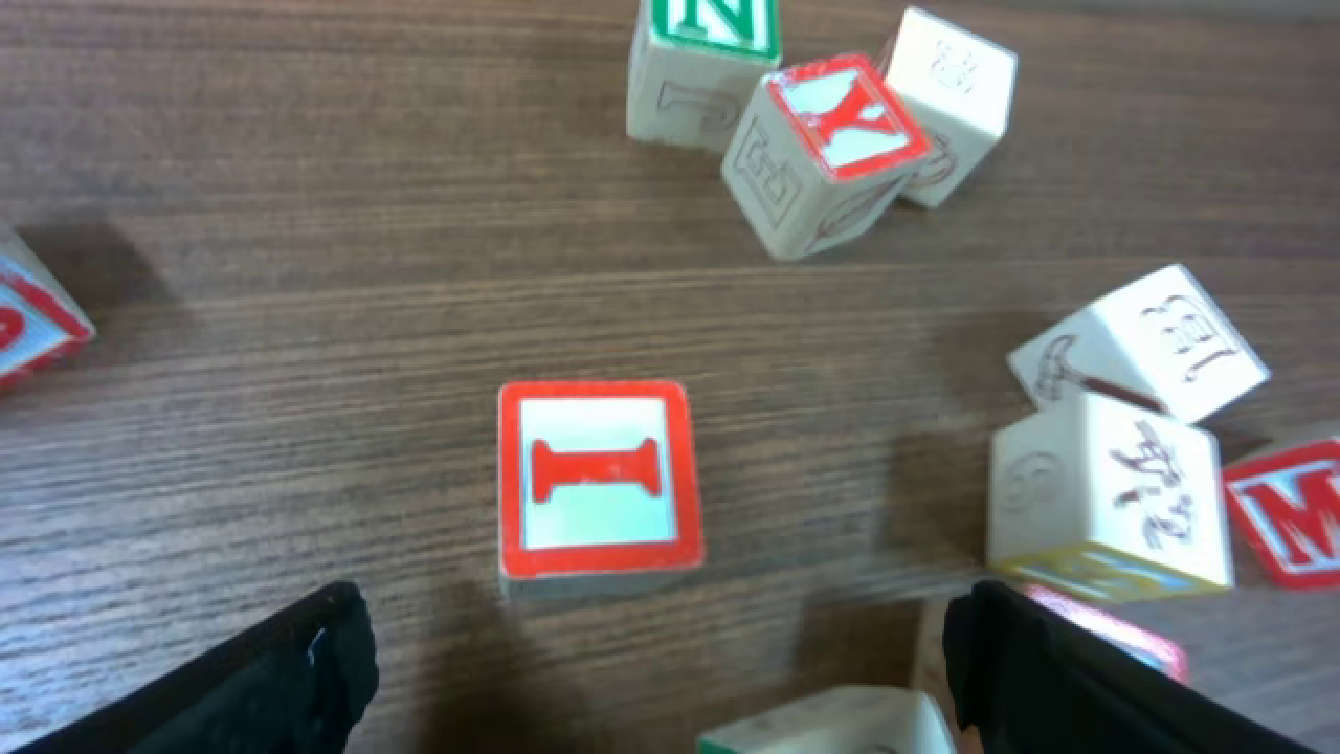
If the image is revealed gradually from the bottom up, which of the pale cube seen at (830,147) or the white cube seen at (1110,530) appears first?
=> the white cube
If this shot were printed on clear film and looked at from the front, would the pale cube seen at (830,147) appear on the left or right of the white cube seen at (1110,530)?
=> left
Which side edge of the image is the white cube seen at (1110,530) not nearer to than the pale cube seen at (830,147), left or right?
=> left
